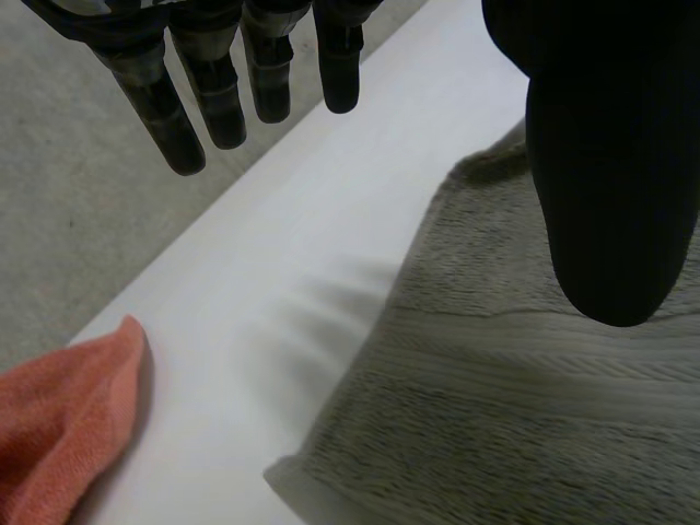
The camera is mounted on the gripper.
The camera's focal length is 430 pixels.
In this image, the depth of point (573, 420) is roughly 13.7 centimeters.
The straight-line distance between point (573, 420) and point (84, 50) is 61.5 centimeters.
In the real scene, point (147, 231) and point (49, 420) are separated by 31.4 centimeters, point to point.
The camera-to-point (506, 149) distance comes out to 26.7 centimeters.
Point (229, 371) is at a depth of 26.7 centimeters.
